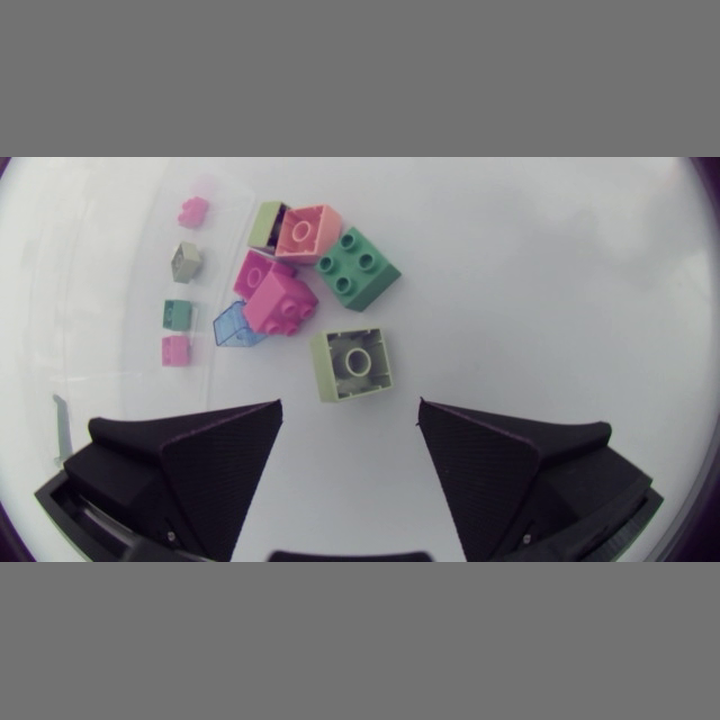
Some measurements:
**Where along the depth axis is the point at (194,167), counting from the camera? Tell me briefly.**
The point at (194,167) sits about 28.1 centimeters away.

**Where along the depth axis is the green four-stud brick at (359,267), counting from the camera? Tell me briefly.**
Roughly 11.7 centimeters from the viewpoint.

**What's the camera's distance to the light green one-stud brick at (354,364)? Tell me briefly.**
Maybe 12.2 centimeters.

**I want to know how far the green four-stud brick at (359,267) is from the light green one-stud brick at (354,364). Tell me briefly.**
Looks like 4.6 centimeters.

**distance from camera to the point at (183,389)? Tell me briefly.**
Its depth is about 24.1 centimeters.

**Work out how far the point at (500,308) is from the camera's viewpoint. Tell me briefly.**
The point at (500,308) sits about 10.7 centimeters away.

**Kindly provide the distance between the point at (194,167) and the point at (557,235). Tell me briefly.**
It's about 46.1 centimeters.

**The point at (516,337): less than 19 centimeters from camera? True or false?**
True.

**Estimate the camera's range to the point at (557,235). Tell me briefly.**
9.0 centimeters or so.

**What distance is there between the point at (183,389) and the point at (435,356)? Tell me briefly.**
Looks like 26.3 centimeters.

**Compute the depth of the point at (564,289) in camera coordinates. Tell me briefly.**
Its depth is about 9.0 centimeters.

